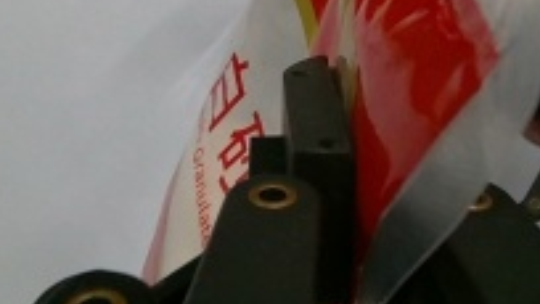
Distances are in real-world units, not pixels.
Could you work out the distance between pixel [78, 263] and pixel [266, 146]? Approx. 24 cm.
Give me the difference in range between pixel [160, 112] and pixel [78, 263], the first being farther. Approx. 5 cm.
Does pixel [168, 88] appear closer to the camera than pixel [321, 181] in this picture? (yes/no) No.
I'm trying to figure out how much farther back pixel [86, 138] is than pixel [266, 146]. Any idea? Approx. 24 cm.
